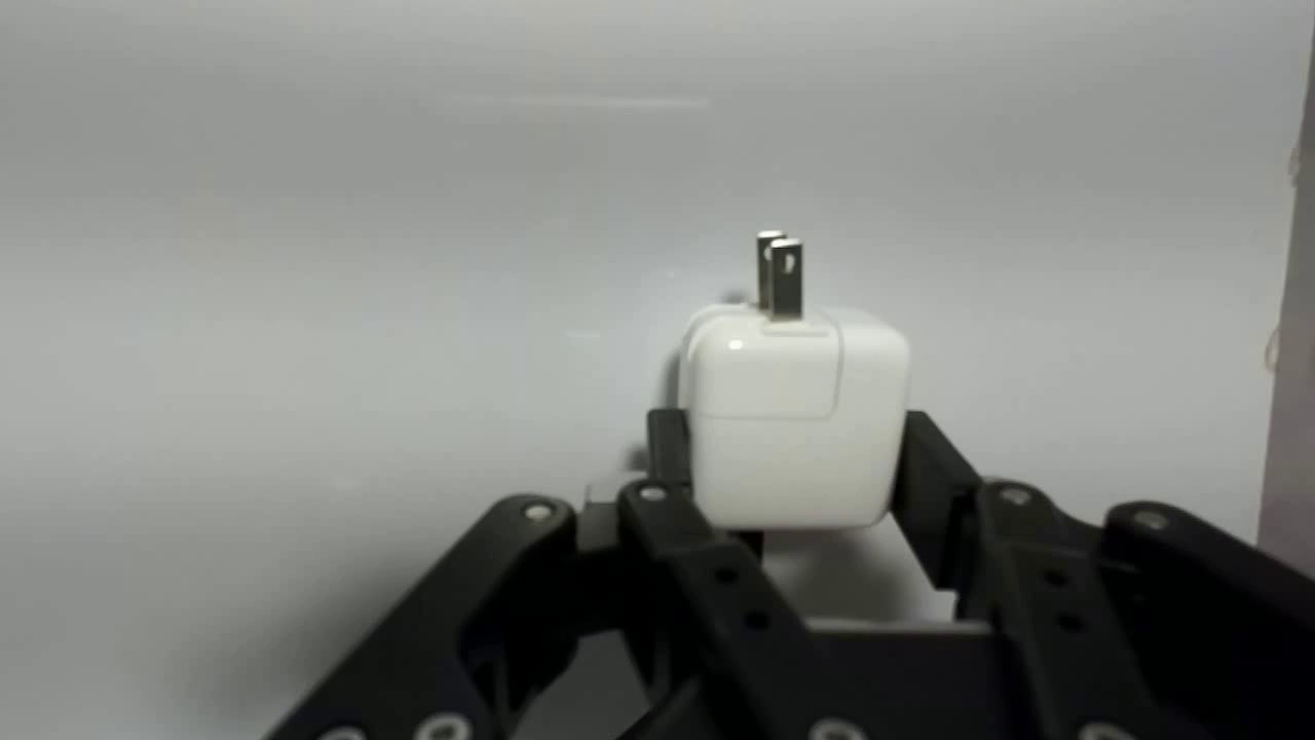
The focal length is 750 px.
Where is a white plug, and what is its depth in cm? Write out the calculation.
Pixel: (792, 392)
Endpoints: (793, 239), (793, 528)
Span in pixels = 528 - 239 = 289 px
Real span ≈ 6.1 cm
Depth = focal length · real span / span in pixels = 750 · 6.1 / 289 = 15.8 cm
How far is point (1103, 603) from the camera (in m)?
0.09
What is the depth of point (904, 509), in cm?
15.9
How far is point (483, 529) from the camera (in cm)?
11.3
